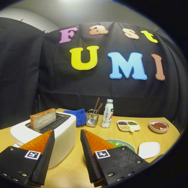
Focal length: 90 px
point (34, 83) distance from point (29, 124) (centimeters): 90
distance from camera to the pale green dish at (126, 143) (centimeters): 30
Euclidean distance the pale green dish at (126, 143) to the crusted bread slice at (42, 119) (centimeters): 35
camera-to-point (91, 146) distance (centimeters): 9
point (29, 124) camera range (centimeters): 17
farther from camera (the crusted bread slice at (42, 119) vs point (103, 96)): point (103, 96)
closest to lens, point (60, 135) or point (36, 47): point (60, 135)
